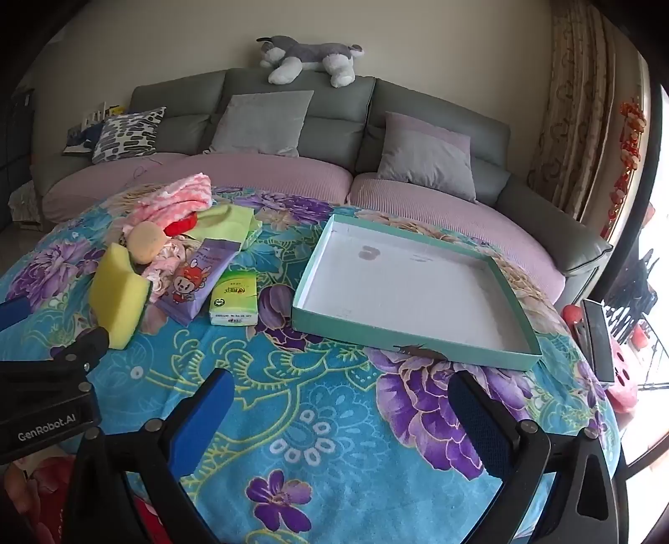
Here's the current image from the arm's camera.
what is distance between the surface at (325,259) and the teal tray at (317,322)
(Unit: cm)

approx. 13.9 centimetres

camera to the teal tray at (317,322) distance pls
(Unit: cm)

approx. 23.5 centimetres

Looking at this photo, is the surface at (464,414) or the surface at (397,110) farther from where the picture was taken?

the surface at (397,110)

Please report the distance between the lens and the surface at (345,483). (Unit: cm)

approx. 14.2 centimetres

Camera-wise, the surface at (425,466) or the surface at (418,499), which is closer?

the surface at (418,499)

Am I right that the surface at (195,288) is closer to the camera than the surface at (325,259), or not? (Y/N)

Y

